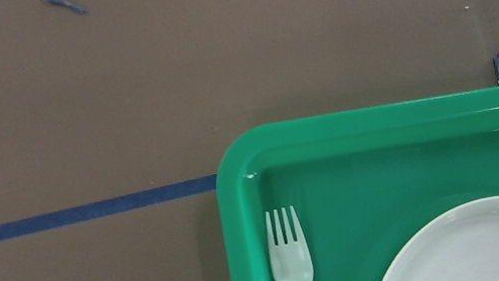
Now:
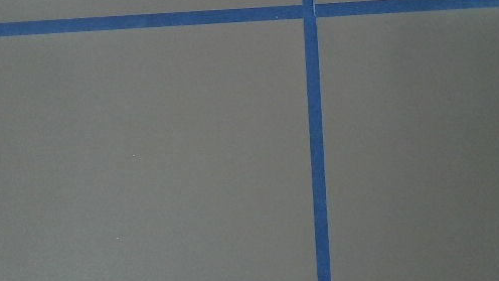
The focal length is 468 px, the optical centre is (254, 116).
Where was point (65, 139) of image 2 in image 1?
out of view
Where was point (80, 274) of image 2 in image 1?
out of view
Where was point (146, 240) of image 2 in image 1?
out of view
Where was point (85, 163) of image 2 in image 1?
out of view
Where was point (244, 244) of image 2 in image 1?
out of view
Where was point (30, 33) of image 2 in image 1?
out of view
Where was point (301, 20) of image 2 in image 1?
out of view
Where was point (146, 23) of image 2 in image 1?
out of view
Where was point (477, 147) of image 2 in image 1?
out of view
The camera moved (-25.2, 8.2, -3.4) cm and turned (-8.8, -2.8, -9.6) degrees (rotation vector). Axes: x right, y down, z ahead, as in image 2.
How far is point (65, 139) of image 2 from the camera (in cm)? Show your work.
Match in image 1: out of view, so can't triangulate
Estimated depth ~ 36.5 cm
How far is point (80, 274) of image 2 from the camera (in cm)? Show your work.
Match in image 1: out of view, so can't triangulate
Estimated depth ~ 36.9 cm
